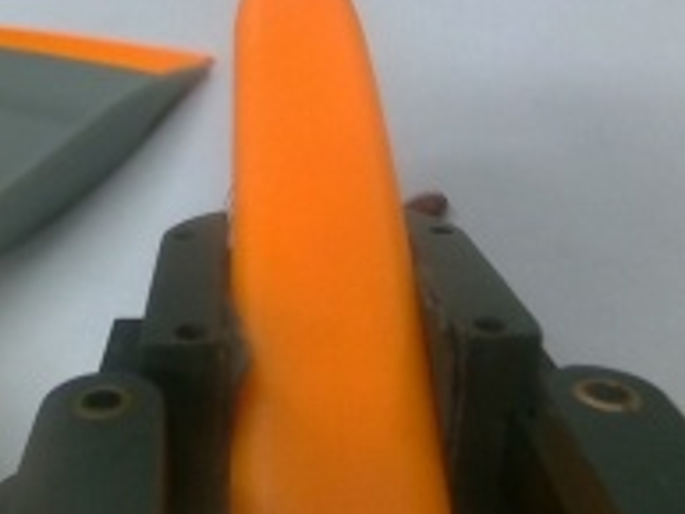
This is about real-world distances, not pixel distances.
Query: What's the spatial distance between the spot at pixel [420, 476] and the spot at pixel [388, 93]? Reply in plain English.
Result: 15.7 cm or so.
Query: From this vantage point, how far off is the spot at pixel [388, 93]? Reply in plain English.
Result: The depth is 21.9 cm.
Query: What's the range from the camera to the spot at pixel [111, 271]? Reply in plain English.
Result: I'd estimate 21.3 cm.
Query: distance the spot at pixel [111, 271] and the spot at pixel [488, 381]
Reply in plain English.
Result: About 15.6 cm apart.
